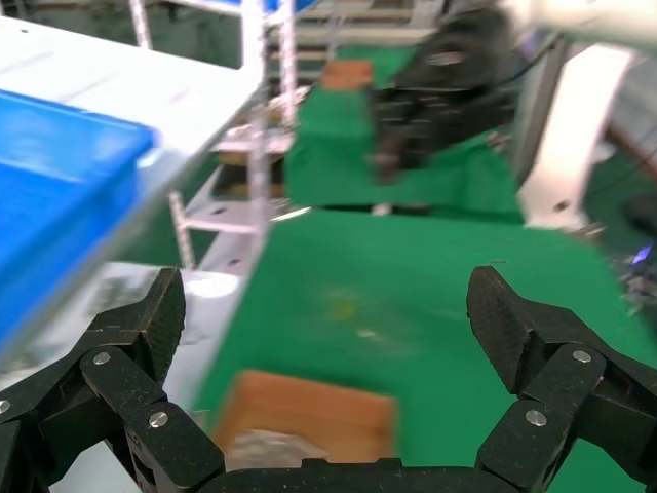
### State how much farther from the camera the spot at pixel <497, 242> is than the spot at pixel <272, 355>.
23.5 cm

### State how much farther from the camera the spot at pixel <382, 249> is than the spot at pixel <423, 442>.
29.6 cm

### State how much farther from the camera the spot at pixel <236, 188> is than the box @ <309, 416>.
129.4 cm

